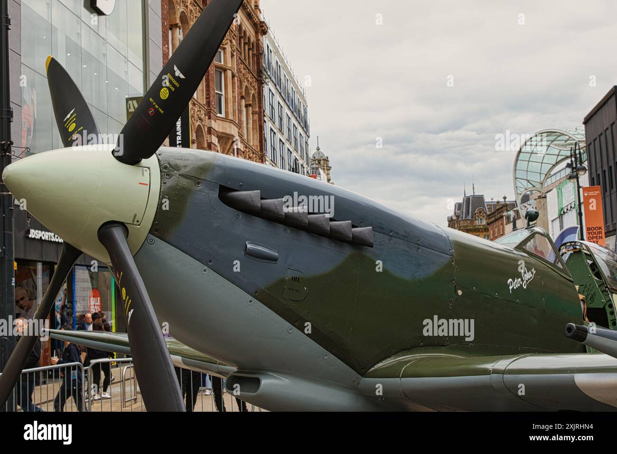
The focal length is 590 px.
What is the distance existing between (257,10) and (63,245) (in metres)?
39.1

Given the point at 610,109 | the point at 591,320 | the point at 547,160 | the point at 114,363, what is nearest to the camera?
the point at 591,320

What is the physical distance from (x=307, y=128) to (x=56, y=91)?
62321mm

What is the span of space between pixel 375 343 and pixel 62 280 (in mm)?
2566

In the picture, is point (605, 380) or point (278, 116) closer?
point (605, 380)

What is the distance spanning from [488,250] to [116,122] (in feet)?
53.8

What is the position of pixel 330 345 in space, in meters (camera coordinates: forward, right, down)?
(4.75, 0.17, 0.96)

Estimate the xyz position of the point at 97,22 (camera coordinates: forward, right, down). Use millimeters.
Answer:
(18797, -6763, -6566)

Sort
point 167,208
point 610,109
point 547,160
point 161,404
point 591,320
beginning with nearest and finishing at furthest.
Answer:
point 161,404 < point 167,208 < point 591,320 < point 610,109 < point 547,160

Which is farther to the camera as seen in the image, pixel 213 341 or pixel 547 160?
pixel 547 160

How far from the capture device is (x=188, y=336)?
4.55 m

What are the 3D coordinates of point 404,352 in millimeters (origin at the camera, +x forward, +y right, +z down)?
(5039, 826, 1079)

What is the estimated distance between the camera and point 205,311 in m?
4.41

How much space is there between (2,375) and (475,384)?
3551mm

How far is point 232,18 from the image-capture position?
12.7 ft

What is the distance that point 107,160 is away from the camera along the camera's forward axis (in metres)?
4.05

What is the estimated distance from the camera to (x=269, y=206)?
4.54 metres

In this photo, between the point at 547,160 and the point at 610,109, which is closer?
the point at 610,109

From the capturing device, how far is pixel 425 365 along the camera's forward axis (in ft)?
15.3

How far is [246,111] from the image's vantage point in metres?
39.8

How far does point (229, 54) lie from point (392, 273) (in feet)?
101

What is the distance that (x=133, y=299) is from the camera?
386 centimetres

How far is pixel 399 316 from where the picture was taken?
501 cm
